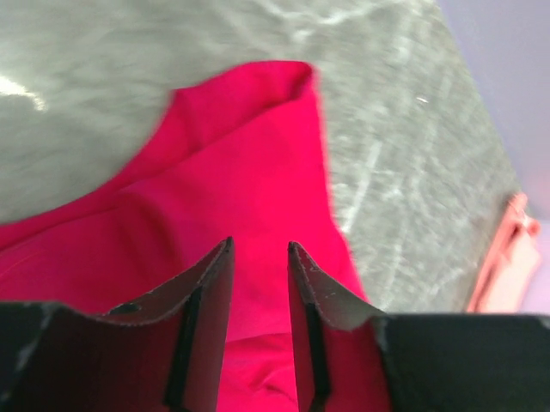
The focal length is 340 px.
Ignoring left-right and up-down, how far ahead of the fingers along the gripper's axis is the red cloth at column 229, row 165? No need to be exact. -> 9cm
Gripper aimed at the red cloth, within 2cm? Write 1 for yes and 0 for no. -> 0
